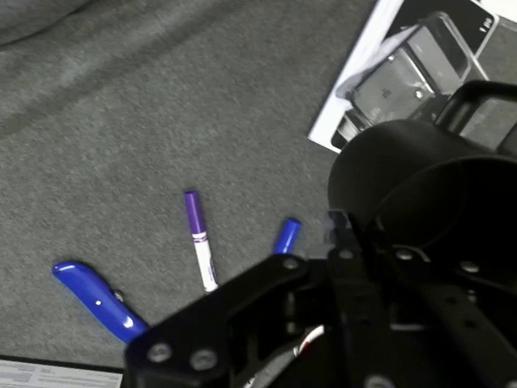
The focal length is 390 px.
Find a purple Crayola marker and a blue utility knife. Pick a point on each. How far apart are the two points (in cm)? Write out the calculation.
Purple Crayola marker: at (191, 197), depth ≈ 40.7 cm
Blue utility knife: at (76, 275), depth ≈ 40.5 cm
Difference in the image plane ≈ 14.2 cm
Depth difference = 40.7 − 40.5 = 0.2 cm
Straight-line distance = √(difference in the image plane² + depth difference²) = √(14.2² + 0.2²) = 14.2 cm
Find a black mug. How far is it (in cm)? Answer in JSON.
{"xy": [462, 201], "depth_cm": 22.0}
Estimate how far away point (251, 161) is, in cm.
41.8
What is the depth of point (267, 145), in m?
0.42
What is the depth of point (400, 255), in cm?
12.8
